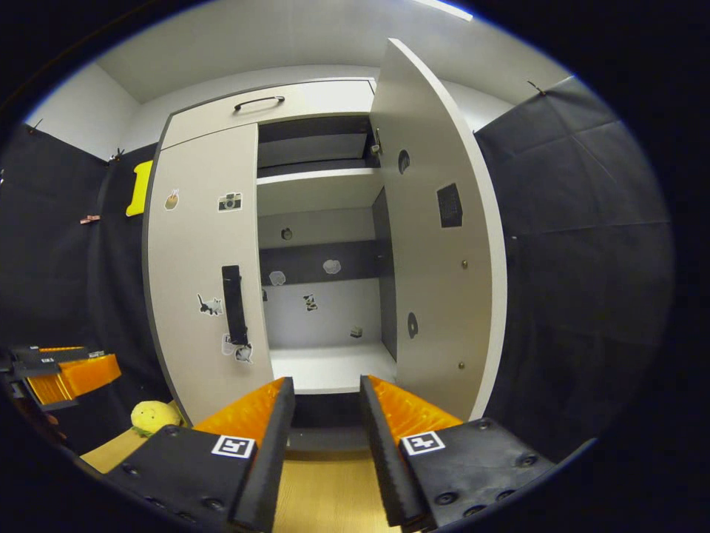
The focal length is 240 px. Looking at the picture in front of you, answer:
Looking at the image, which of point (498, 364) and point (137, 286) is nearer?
point (498, 364)

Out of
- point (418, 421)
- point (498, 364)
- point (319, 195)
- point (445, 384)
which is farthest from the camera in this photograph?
point (319, 195)

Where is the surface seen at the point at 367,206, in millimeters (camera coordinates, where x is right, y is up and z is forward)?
(37, 190, 647)

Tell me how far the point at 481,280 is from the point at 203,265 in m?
0.379

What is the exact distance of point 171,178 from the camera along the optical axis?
332 millimetres

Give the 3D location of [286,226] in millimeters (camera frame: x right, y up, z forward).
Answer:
(-186, 127, 623)

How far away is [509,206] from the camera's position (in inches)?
31.98

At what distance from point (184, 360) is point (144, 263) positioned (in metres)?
0.221

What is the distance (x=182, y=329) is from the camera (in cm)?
31.4

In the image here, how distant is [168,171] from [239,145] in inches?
6.58

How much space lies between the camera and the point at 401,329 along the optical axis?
1.169 ft

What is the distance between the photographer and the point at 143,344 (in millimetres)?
603

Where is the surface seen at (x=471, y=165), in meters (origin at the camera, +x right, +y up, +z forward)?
(0.088, 0.083, 0.144)

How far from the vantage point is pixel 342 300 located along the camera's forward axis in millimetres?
627

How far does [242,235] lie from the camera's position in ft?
1.102

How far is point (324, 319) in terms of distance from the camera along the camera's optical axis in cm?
62.0

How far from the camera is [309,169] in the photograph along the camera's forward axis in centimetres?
66.6

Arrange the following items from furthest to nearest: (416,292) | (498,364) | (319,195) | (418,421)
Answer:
(319,195) → (416,292) → (498,364) → (418,421)

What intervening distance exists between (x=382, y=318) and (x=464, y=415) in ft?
1.492

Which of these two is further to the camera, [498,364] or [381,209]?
[381,209]

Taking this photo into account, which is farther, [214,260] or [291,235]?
[291,235]

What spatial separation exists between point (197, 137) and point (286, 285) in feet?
1.586

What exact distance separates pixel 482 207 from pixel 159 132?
1.211 metres
